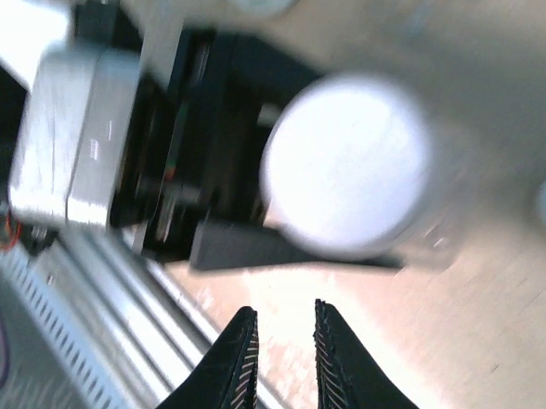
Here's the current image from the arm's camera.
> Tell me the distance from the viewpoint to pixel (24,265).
Maybe 39.4 cm.
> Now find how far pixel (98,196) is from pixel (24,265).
I get 39.5 cm.
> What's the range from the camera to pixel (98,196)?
Pixel (98,196) sits about 8.0 cm away.
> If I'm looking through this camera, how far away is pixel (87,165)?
It's about 8.0 cm away.
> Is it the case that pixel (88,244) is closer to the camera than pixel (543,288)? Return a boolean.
False
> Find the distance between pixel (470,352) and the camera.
It's about 20.6 cm away.
